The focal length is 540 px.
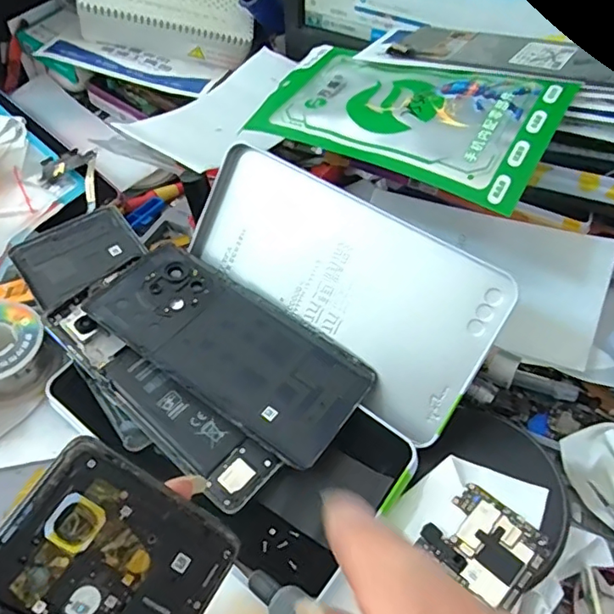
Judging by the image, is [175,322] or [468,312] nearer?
[468,312]

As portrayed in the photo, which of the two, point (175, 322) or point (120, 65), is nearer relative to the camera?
point (175, 322)

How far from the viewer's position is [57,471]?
0.17 m

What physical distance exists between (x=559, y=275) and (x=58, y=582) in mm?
299

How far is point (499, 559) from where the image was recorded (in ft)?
0.81

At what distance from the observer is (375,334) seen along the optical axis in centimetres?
30.8

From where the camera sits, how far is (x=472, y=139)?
0.953 ft

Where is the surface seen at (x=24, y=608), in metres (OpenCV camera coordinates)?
(-0.086, 0.092, 0.164)

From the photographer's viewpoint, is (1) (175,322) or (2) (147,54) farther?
(2) (147,54)

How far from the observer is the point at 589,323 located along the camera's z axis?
0.32 meters

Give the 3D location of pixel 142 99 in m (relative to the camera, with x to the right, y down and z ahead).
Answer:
(-0.142, -0.178, 0.464)

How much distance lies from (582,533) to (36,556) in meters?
0.24

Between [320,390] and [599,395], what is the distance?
0.562ft

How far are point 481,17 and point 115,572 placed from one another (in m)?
0.39

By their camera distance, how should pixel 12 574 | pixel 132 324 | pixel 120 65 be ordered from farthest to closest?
1. pixel 120 65
2. pixel 132 324
3. pixel 12 574

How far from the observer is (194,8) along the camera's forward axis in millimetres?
454

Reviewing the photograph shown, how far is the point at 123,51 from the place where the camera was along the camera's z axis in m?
0.46

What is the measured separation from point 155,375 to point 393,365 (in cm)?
13.2

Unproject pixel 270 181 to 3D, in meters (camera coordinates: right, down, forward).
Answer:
(-0.022, -0.077, 0.331)

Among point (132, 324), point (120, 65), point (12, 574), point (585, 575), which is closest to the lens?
point (12, 574)

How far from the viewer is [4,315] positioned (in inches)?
12.45

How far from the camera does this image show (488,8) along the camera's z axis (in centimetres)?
36.7

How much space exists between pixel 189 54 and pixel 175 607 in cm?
43.6
